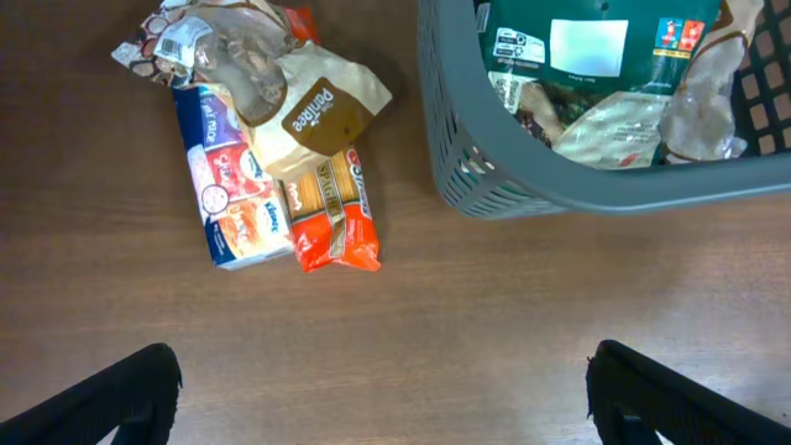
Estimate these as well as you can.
does the tool need to go right to center on the red-orange packet seen at (334, 216)
(yes/no) -> no
Give me the side offset to the blue-and-white packet seen at (229, 186), measured from the fingertips. -> left: 15.5 centimetres
what depth is the red-orange packet seen at (334, 216) at -> 38.7 centimetres
